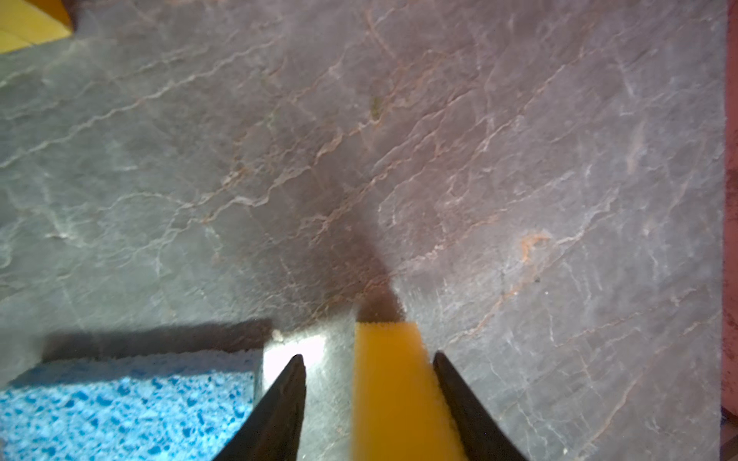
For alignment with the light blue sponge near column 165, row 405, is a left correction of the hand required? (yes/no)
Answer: Yes.
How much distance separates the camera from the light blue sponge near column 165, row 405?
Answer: About 9.3 centimetres from the camera.
